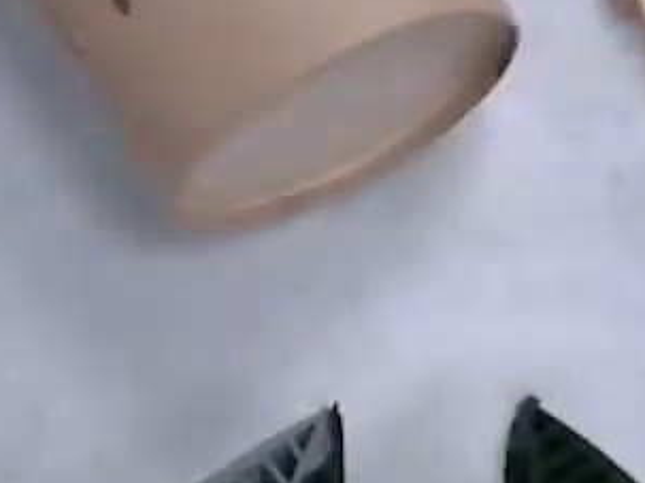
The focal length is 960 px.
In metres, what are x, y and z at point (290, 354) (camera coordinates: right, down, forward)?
(-0.005, 0.018, 0.153)

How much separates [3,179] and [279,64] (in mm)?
85

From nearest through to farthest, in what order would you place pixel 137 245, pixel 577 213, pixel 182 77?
pixel 182 77
pixel 577 213
pixel 137 245

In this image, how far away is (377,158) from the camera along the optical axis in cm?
14.7

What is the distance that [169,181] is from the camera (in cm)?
12.1

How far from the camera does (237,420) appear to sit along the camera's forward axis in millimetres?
153

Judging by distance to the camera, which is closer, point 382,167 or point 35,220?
point 382,167

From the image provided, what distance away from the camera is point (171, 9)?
0.111m

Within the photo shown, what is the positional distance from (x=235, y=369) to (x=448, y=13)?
0.070m

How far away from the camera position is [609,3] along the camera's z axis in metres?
0.151

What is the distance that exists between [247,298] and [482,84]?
52mm

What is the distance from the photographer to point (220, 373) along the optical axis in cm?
15.5

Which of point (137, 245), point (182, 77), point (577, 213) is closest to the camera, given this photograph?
point (182, 77)

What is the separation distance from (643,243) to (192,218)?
0.217ft

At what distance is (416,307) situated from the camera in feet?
0.487

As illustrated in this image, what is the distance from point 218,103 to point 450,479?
6.7cm

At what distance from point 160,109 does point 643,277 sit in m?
0.074

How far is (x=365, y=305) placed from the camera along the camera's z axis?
0.495 ft

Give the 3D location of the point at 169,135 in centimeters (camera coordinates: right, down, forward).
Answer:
(-1.8, -1.3, 11.7)

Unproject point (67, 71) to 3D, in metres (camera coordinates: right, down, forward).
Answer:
(-0.046, -0.030, 0.178)

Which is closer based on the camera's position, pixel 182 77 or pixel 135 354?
pixel 182 77

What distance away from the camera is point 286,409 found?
0.151 meters

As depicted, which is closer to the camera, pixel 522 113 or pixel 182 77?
pixel 182 77
